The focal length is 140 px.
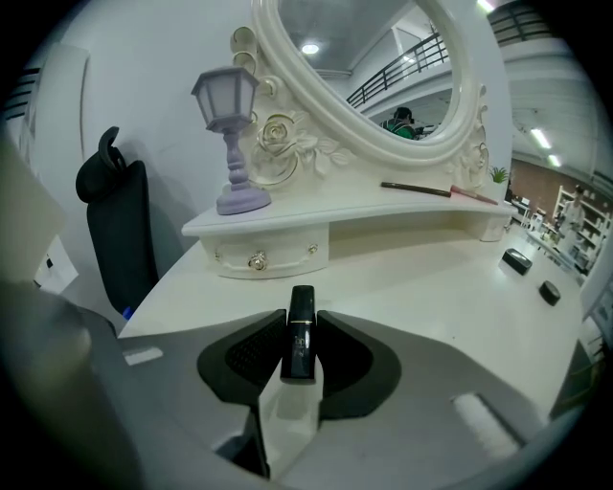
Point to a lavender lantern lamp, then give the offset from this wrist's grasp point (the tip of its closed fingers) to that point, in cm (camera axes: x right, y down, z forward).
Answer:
[230, 144], offset (-8.4, -17.3, 4.0)

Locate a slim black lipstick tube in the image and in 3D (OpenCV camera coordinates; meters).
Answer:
(300, 337), at (-0.003, 0.070, 0.095)

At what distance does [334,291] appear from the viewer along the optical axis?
168mm

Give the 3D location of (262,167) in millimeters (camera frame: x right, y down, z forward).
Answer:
(-73, -129, 232)

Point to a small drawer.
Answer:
(262, 256)

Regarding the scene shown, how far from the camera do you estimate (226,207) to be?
0.535 ft

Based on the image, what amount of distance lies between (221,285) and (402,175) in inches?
15.14

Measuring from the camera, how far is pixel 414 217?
27.8cm

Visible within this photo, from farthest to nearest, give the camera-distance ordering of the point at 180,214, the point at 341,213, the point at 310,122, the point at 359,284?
the point at 180,214, the point at 310,122, the point at 359,284, the point at 341,213

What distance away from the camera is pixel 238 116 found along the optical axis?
12.2cm

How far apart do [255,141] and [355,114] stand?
0.17m

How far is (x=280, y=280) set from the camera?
191 mm

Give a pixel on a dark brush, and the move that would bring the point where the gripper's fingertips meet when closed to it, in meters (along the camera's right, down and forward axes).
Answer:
[418,189], offset (0.215, -0.148, 0.111)

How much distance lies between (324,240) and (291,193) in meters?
0.12

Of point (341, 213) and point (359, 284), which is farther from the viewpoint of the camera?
point (359, 284)

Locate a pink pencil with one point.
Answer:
[473,195]

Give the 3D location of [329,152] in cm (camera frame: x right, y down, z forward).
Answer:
(4.2, -15.4, 22.6)

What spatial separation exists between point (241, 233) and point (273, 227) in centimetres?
3.5

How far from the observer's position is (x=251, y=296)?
0.17 meters

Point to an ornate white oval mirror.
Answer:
(383, 77)

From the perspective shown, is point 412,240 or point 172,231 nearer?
point 412,240

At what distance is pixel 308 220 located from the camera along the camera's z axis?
5.74 inches

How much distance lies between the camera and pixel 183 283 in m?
0.19
